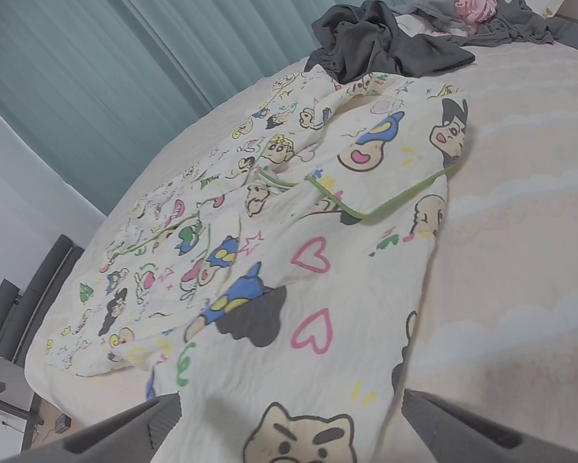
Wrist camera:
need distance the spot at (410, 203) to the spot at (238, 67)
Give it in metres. 1.624 metres
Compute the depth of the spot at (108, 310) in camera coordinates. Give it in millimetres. 245 millimetres
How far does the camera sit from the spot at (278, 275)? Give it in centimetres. 11.9 centimetres
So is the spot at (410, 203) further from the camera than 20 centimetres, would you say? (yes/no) no
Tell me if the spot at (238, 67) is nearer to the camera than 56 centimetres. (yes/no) no
